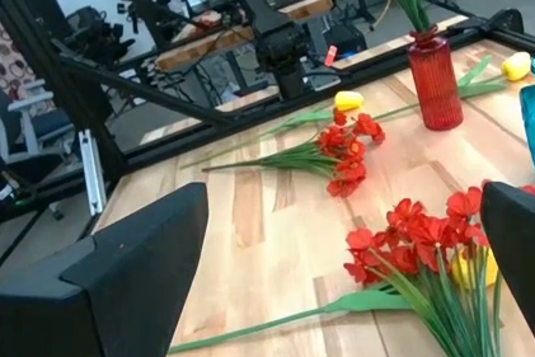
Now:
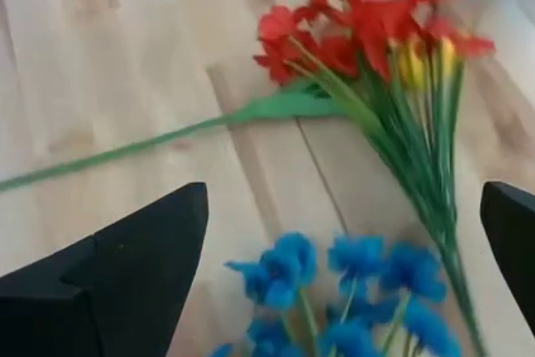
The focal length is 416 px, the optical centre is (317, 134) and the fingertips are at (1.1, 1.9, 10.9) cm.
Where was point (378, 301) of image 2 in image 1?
out of view
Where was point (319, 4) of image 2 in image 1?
[392, 228]
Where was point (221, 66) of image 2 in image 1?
[324, 277]
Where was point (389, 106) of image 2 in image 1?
[439, 291]
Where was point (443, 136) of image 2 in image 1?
[484, 313]
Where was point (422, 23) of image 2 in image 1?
[458, 229]
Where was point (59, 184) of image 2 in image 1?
[193, 355]
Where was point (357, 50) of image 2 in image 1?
[415, 254]
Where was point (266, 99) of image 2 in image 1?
[350, 295]
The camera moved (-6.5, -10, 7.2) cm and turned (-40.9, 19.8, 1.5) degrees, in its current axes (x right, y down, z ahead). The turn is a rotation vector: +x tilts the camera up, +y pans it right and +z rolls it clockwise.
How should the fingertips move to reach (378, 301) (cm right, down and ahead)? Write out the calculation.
Same point in image 1: out of view, so can't triangulate
Estimated depth ≈ 22.6 cm
Right of the camera = (x - centre x) · depth / focal length = (378 - 317) · 22.6 / 416 = 3.3 cm
Down from the camera = (y - centre y) · depth / focal length = (301 - 134) · 22.6 / 416 = 9.1 cm
Offset = (right, down, depth) - fingertips = (3.3, 9.1, 22.6) - (1.1, 1.9, 10.9) = (2.2, 7.2, 11.7) cm
Would the fingertips close on that exact spot? no
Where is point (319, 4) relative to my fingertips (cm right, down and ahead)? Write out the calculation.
Same point in image 1: (392, 228)
Lens distortion: small
With the camera's turn undone = (392, 228) rotated by (40.9, -19.8, -1.5) degrees = (238, -92)
Disparity in y = -92 - 4 = -96 px
Pixels from centre = -92 - 134 = -226 px
Depth = (focal length · move down - pixels from centre · move ahead) / disparity = (416 · (-10) - (-226) · 7.2) / (-96) = (-4160 - (-1627.2)) / (-96) = -2532.8 / (-96) = 26.4 cm
Right of the camera = (x - centre x) · depth / focal length = (319 - 317) · 26.4 / 416 = 0.1 cm
Down from the camera = (y - centre y) · depth / focal length = (4 - 134) · 26.4 / 416 = -8.2 cm
Offset = (right, down, depth) - fingertips = (0.1, -8.2, 26.4) - (1.1, 1.9, 10.9) = (-1.0, -10.1, 15.5) cm
Would the fingertips close on that exact spot? no
